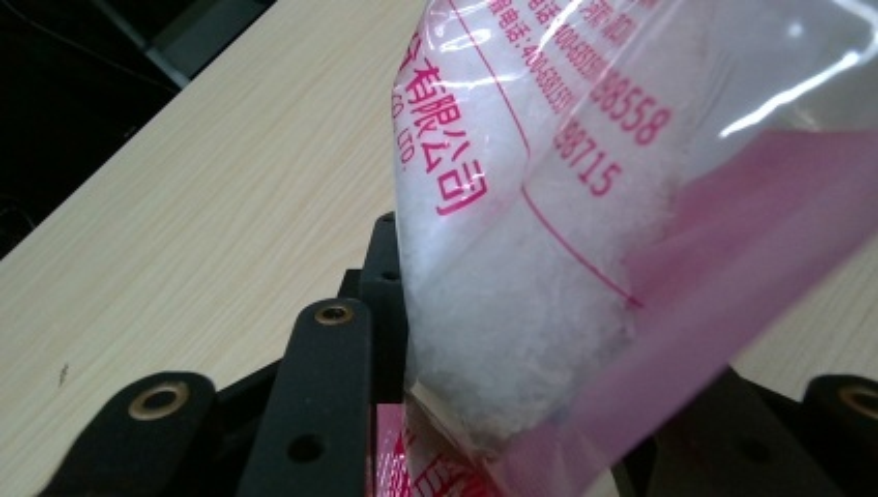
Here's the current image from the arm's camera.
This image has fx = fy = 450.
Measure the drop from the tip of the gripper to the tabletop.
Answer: Approx. 2.9 inches
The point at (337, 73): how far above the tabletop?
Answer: Approx. 0.0 inches
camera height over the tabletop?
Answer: Approx. 6.5 inches
